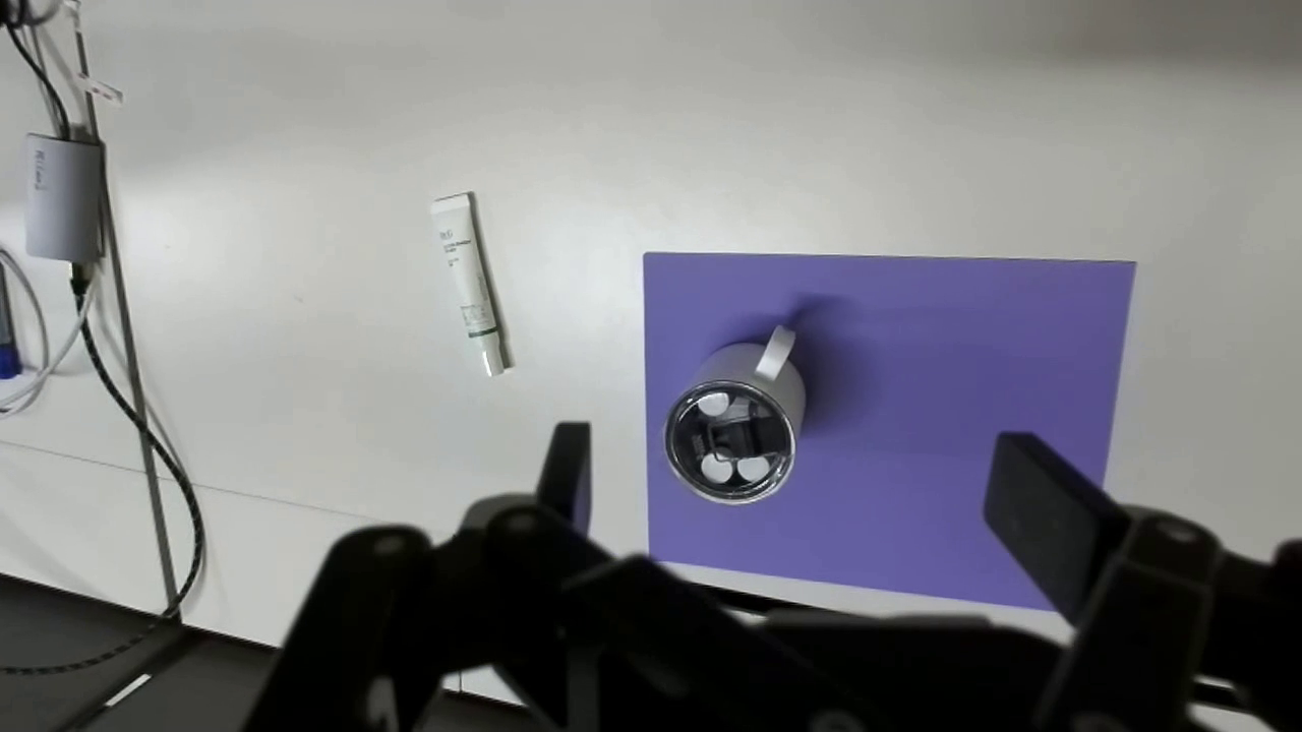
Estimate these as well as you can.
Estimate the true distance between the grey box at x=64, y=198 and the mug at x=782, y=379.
About 63.8cm apart.
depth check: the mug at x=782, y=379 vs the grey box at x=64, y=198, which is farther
The grey box sits farther back.
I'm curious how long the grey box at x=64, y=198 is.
10.5cm or so.
